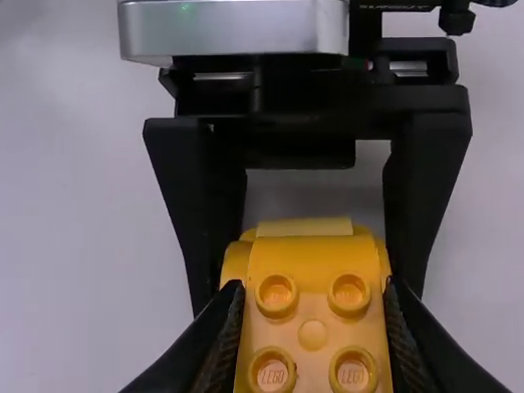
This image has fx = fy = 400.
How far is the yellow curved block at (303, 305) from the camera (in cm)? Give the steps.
Actual span ~ 3.2 cm
Edge pixels: (243, 307), (384, 304)
Span in pixels = sqrt((384 - 243)**2 + (307 - 304)**2) = 141 px
Distance from the camera = focal length * actual span / span in pixels = 400 * 3.2 / 141 = 9.1 cm
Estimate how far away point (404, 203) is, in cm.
12.5
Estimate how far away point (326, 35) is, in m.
0.074
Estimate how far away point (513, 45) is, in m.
0.271
